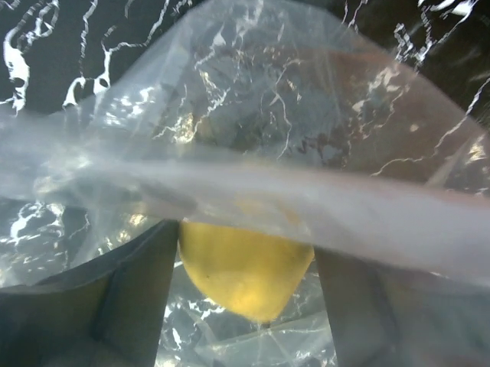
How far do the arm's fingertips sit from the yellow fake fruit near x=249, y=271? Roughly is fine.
3 centimetres.
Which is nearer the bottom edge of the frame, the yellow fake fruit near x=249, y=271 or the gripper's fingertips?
The yellow fake fruit near x=249, y=271.
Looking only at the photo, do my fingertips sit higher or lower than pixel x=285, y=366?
Higher.
